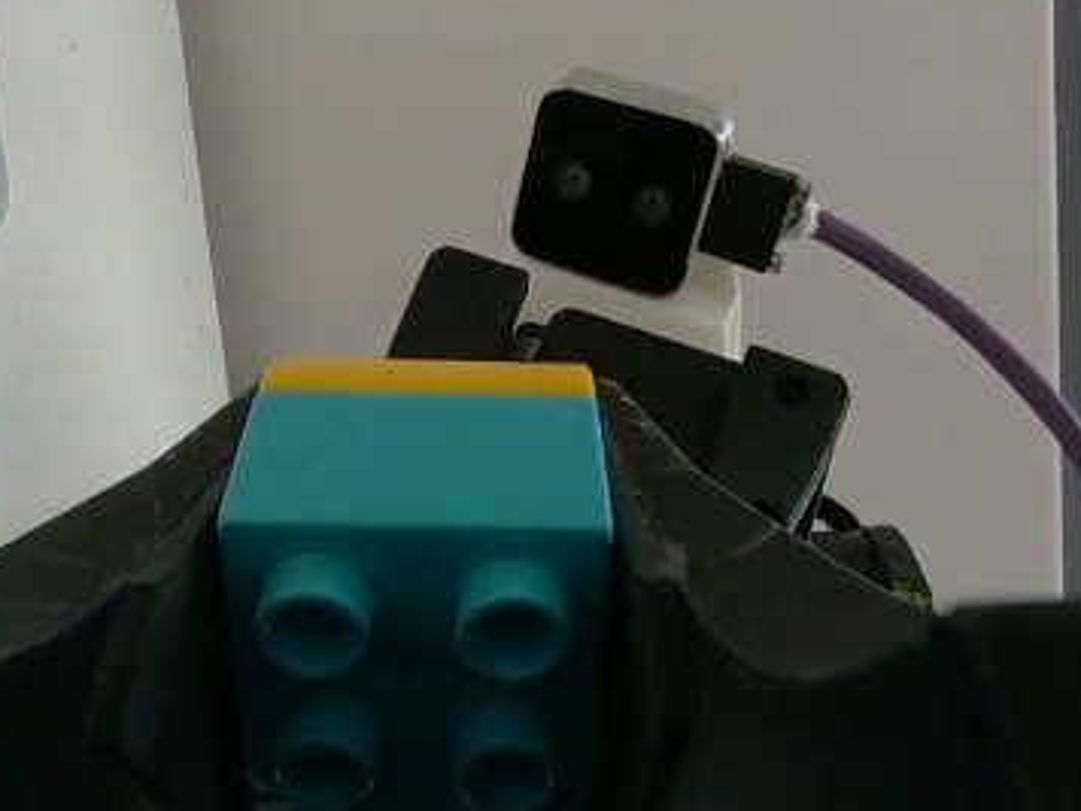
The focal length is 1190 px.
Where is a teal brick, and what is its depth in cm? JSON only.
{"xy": [420, 496], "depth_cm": 10.3}
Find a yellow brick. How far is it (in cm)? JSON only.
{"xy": [426, 381], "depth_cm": 12.1}
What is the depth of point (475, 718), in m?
0.107
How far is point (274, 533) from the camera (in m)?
0.100
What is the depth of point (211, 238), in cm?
76.7
